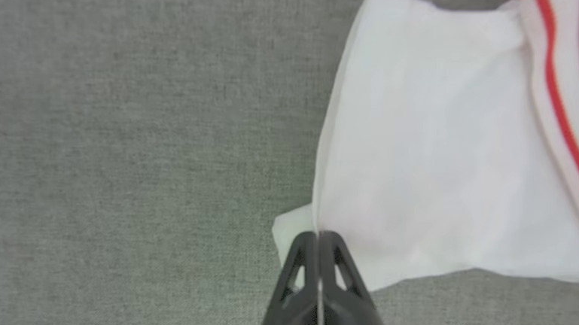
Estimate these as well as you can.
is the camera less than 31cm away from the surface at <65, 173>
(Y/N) Y
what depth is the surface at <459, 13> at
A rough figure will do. 11cm
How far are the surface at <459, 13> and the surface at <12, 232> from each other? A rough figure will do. 18cm
